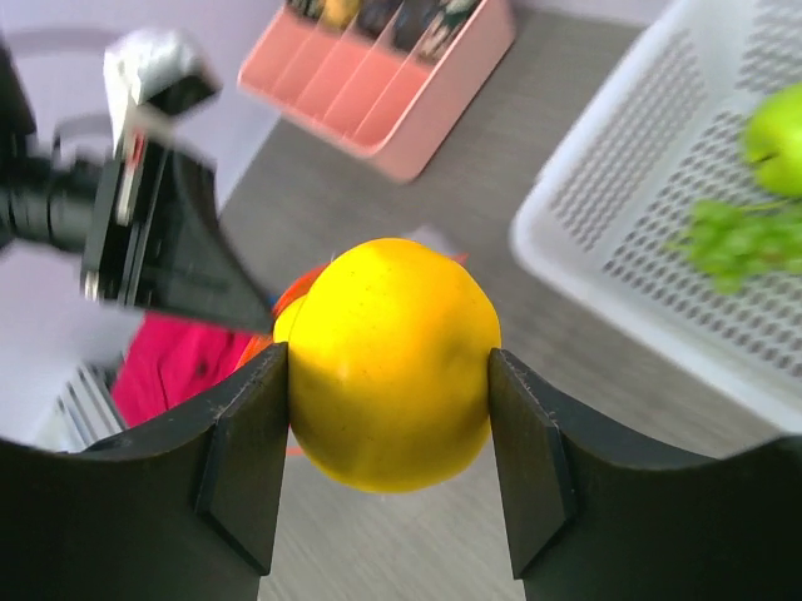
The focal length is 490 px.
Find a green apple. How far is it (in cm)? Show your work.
Pixel: (777, 139)
Edges: (772, 95), (772, 192)
Apparent span = 192 − 95 = 97 px
Physical span ≈ 6.6 cm
Distance = focal length × physical span ÷ apparent span = 490 × 6.6 ÷ 97 = 33.3 cm
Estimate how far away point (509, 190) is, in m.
0.497
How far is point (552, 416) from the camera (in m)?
0.091
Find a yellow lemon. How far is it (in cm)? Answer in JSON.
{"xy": [390, 361], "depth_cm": 12.1}
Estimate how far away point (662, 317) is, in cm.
39.1
